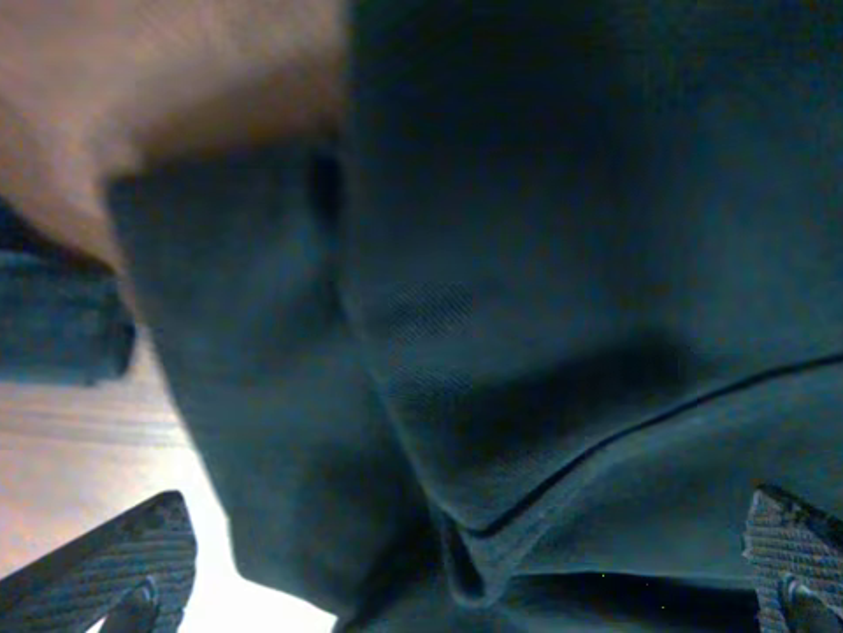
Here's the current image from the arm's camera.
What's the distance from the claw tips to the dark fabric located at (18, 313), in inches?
I'd put it at 6.2 in.
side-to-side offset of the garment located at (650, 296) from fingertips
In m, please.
Best guess: 0.043 m to the right.
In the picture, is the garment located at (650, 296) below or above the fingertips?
The garment located at (650, 296) appears above the fingertips in the picture.
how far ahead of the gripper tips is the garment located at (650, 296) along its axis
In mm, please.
54 mm.
